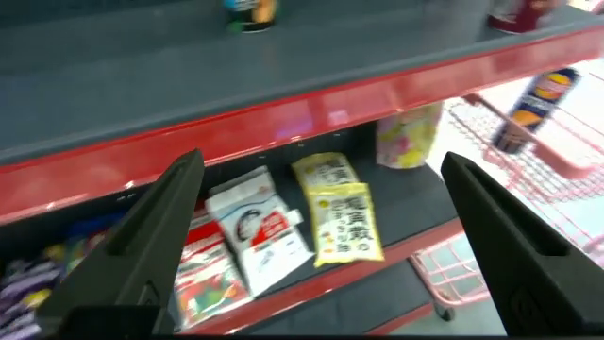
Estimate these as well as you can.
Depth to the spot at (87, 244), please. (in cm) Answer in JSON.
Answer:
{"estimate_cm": 60.5}
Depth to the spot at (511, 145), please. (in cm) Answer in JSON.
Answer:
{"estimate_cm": 67.3}
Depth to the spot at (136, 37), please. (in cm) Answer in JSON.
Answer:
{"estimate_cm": 37.4}
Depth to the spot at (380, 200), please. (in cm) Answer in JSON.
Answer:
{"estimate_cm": 71.7}
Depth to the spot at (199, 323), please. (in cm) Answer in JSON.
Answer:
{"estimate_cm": 54.0}
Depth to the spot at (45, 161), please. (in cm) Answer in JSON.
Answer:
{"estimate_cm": 23.4}
